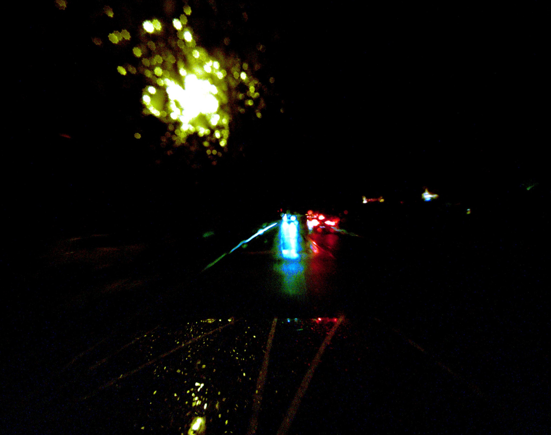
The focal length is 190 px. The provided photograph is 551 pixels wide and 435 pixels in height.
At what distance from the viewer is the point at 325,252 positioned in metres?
8.52

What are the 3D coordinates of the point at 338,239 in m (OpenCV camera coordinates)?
(4.04, 1.29, 12.66)

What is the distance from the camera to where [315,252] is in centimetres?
859

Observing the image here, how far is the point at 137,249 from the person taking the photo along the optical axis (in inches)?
281

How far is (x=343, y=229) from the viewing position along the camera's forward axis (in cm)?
1855

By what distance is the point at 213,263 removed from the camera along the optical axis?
683cm

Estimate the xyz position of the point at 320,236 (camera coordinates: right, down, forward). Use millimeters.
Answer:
(3301, 1238, 14541)

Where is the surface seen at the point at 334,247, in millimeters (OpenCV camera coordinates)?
(2918, 1395, 9738)

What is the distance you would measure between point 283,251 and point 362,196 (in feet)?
133

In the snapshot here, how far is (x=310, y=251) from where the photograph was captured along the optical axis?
344 inches

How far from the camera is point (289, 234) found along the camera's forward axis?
1551 cm

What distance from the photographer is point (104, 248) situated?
19.9 ft

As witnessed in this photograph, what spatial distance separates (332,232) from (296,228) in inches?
265

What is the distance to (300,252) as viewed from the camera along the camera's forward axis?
8821 mm
